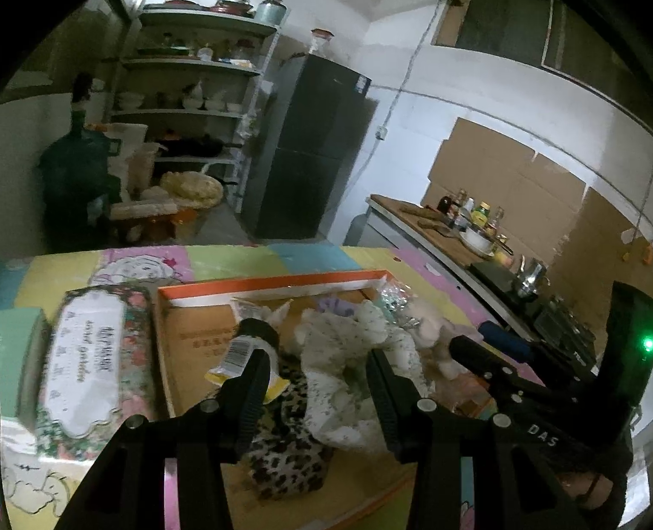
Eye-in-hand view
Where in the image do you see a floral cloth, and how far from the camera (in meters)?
(x=344, y=373), 0.17 meters
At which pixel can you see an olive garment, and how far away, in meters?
not found
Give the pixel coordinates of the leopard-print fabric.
(x=289, y=454)
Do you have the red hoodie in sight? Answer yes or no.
no
